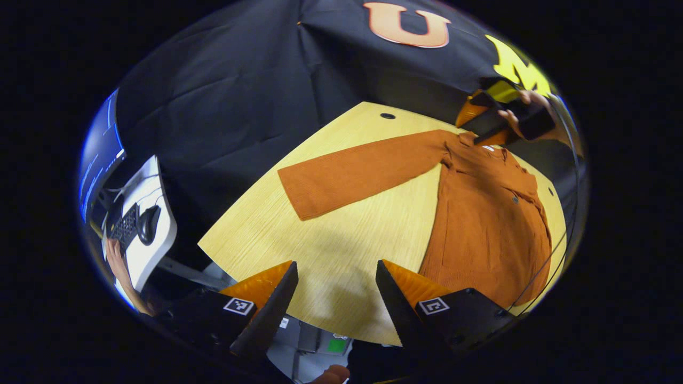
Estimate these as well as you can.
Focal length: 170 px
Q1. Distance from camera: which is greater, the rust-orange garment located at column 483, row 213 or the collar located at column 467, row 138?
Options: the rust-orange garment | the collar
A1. the collar

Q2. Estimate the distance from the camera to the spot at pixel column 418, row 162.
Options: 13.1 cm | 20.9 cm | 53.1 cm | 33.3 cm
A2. 33.3 cm

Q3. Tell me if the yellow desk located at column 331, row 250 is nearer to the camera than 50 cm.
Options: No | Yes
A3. Yes

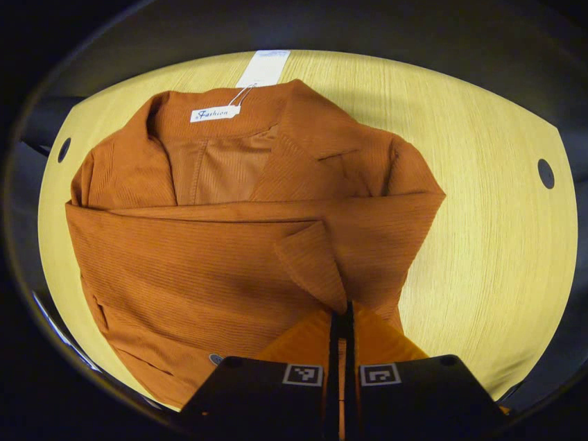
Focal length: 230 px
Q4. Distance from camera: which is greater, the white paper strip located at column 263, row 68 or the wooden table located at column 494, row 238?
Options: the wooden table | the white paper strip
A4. the white paper strip

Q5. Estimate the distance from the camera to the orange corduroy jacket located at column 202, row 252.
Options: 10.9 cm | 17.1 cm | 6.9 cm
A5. 17.1 cm

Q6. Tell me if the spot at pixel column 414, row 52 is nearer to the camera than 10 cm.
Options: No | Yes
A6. No

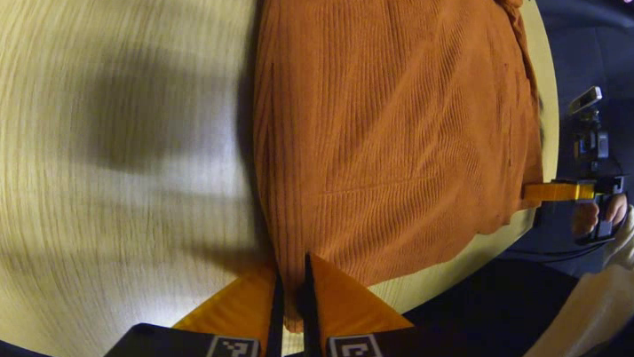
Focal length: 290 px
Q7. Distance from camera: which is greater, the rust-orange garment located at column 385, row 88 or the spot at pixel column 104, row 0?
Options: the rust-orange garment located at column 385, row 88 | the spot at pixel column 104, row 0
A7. the rust-orange garment located at column 385, row 88

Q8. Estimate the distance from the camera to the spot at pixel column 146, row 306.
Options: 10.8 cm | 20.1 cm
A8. 10.8 cm

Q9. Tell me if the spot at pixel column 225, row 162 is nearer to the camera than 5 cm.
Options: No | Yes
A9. No

